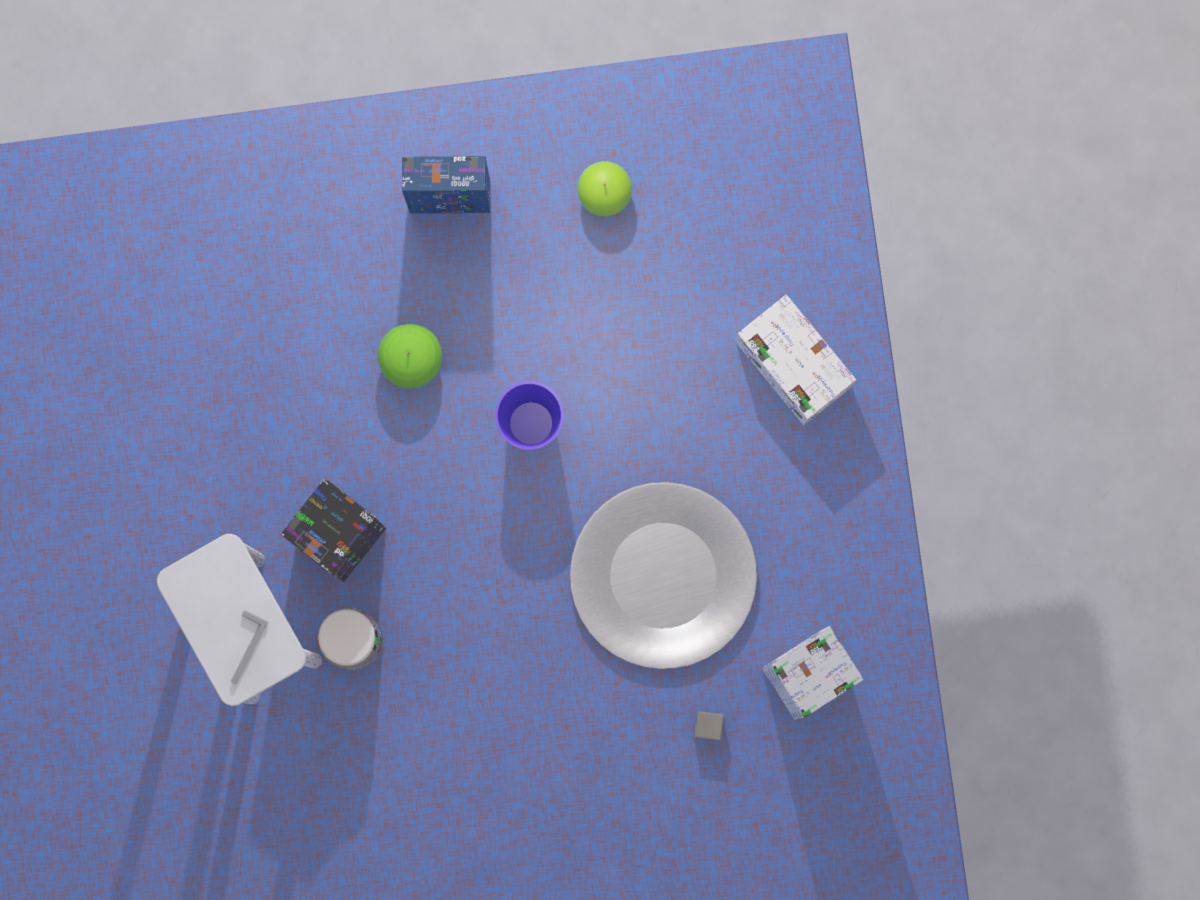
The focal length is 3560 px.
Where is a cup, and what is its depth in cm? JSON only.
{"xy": [529, 415], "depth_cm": 403.0}
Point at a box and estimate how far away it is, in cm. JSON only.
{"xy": [333, 530], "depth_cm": 382.6}
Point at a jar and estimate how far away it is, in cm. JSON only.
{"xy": [350, 639], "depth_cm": 389.5}
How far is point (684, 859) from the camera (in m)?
3.991
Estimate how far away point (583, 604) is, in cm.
400.2
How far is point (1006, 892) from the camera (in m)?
4.892
